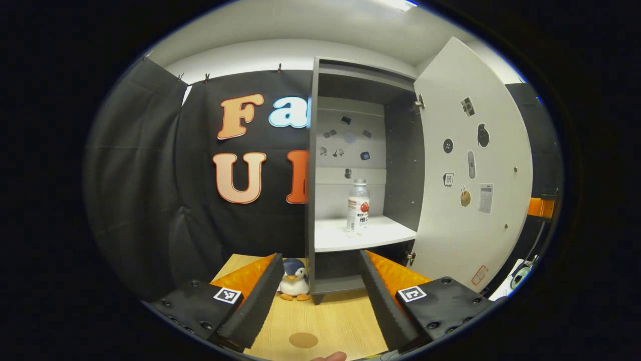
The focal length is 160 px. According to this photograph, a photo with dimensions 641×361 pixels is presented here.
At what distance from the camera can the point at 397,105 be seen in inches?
22.69

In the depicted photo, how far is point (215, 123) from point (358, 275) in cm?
118.6

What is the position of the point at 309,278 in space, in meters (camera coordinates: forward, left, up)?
(0.418, 0.044, -0.334)

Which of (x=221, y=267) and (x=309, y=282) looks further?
(x=221, y=267)

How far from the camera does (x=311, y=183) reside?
1.234 ft

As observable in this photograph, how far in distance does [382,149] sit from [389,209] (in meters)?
0.319

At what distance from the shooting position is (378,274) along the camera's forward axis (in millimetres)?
102

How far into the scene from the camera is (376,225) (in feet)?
1.914

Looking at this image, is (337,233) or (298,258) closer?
(337,233)

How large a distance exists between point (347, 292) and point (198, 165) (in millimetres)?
1133

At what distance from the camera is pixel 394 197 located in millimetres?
647

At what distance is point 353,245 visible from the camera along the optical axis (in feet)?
1.367

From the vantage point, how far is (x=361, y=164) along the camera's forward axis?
0.715 meters

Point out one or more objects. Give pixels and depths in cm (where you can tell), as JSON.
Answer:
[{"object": "wooden table", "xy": [330, 321]}, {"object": "cabinet", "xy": [313, 151], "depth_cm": 36.9}, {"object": "round brown coaster", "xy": [303, 340]}, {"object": "white shelf", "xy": [385, 231], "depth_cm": 51.6}, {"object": "small penguin toy", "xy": [294, 281], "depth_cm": 48.5}]

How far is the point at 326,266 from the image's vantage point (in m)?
0.591

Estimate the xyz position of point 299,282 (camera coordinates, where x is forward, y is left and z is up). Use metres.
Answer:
(0.497, 0.090, -0.421)

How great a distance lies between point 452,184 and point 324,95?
65.2 centimetres

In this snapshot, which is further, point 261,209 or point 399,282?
point 261,209
